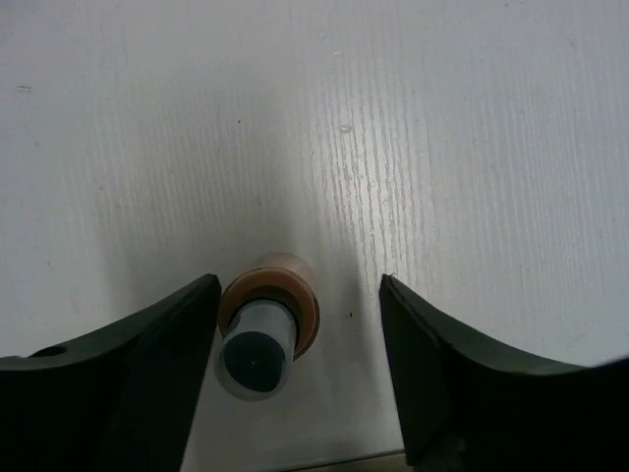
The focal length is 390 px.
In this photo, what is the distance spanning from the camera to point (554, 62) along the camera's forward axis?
183 millimetres

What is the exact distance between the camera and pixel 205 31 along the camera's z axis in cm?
17.9

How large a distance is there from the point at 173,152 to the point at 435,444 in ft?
0.529

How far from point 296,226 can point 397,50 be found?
0.316 ft

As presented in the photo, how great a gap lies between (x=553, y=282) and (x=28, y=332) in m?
0.259

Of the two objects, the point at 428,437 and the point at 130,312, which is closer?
the point at 428,437

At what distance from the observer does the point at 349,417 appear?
19.1cm

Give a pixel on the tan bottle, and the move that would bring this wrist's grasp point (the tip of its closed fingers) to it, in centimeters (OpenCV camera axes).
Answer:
(279,295), offset (-0.5, 0.1, -2.3)

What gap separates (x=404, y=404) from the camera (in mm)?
109

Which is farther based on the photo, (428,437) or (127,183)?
(127,183)

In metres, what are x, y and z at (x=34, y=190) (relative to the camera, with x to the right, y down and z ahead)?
(-0.134, -0.025, 0.182)

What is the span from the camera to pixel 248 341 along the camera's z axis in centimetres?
9.2

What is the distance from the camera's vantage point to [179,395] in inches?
4.14

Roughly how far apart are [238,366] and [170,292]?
0.351 feet

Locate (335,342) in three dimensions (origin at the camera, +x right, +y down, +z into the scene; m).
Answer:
(0.010, 0.049, 0.189)

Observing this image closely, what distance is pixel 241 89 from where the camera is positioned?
18.1 centimetres

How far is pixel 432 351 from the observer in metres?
0.084
